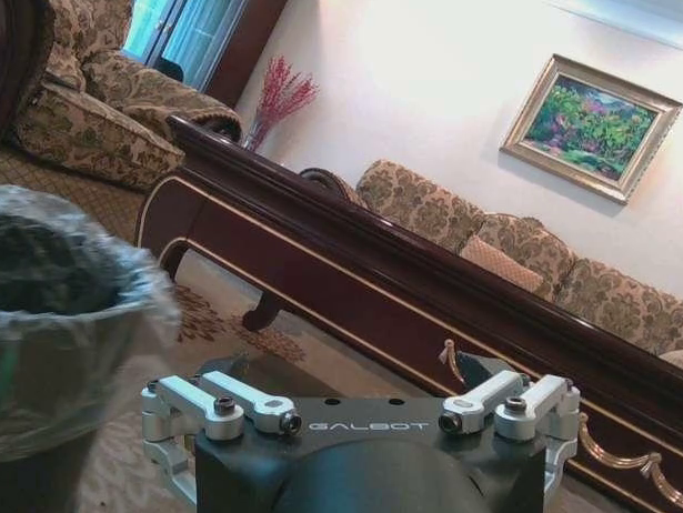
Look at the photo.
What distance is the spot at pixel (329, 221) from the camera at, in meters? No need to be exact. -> 0.74
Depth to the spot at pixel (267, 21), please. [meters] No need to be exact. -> 3.03
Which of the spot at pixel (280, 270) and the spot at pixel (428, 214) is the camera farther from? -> spot at pixel (428, 214)
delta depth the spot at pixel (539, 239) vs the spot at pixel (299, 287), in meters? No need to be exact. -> 1.70
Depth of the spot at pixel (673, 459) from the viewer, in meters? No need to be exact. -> 0.64
